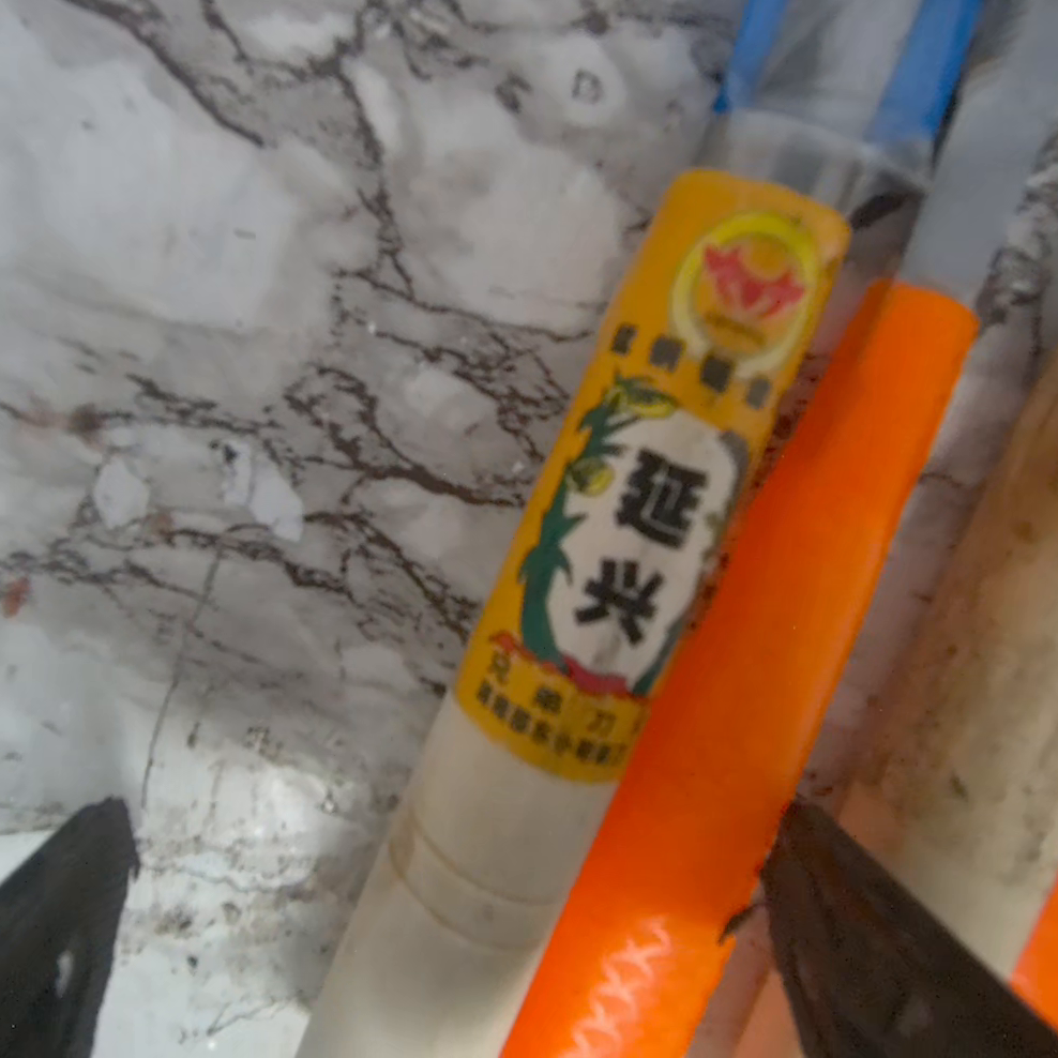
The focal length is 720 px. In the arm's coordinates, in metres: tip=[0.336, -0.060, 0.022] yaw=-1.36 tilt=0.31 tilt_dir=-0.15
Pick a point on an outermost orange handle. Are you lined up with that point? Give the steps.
Outermost orange handle: pixel (638, 948)
Going straight down, the gripper lands at: (431, 836)
Error right in the image ≈ 0.026 m
Error up in the image ≈ -0.012 m
Image right, in the arm's axes = (cos(yaw), sin(yaw)) = (cos(-1.36), sin(-1.36)) = (0.209, -0.978)
Image up, in the arm's axes = (-sin(yaw), cos(yaw)) = (0.978, 0.209)
Move = error right × image right + error up × image up = 0.026 × (0.209, -0.978) + (-0.012) × (0.978, 0.209) = (-0.006, -0.028) m
Target = tip + move = (0.336, -0.060) + (-0.006, -0.028) = (0.330, -0.088) m
Length of the move = √((-0.006)² + (-0.028)²) = 0.029 m
Lined up (within 0.02 m)? 0.029 ≥ 0.02, so no
